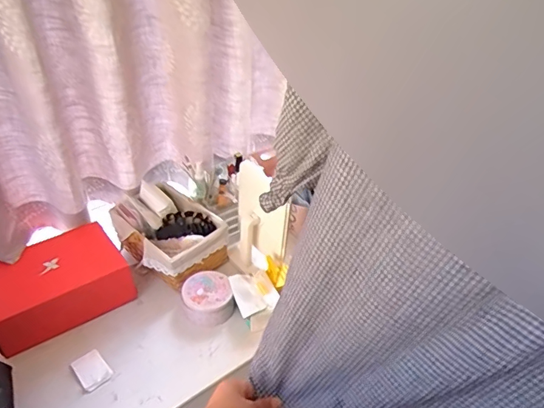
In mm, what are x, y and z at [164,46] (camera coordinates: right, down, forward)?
(-274, -399, 1180)

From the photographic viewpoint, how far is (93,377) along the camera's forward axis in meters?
0.998

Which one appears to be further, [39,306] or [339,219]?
[39,306]

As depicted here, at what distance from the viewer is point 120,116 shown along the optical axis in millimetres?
1152

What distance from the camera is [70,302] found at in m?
1.075

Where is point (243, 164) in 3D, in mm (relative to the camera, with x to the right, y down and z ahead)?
(-77, -103, 1220)

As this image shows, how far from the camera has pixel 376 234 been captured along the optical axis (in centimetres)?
43.8

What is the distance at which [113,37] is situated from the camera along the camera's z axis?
3.336 feet

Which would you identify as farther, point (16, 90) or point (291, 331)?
point (16, 90)

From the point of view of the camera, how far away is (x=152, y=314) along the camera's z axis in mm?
1154

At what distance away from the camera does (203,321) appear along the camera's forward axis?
43.72 inches

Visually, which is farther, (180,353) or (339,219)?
(180,353)

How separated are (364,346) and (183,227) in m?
0.810

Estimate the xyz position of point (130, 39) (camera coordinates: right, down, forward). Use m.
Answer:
(-0.343, -0.398, 1.129)

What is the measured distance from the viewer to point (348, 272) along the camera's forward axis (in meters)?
0.474

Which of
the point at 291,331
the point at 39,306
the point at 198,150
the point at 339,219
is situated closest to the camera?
the point at 339,219

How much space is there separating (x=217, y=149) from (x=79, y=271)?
536mm

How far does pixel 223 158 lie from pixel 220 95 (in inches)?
7.48

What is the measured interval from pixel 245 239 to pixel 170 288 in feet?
0.784

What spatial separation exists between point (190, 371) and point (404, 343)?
74.9 centimetres

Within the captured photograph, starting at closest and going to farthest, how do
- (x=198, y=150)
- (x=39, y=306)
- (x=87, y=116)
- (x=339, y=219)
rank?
(x=339, y=219)
(x=39, y=306)
(x=87, y=116)
(x=198, y=150)

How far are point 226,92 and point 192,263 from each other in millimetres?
511

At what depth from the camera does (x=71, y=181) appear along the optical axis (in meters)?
1.152
